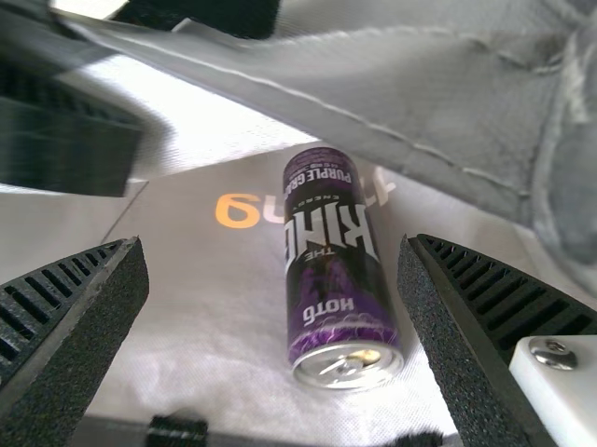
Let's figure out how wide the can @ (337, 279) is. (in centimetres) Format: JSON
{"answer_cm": 5.7}
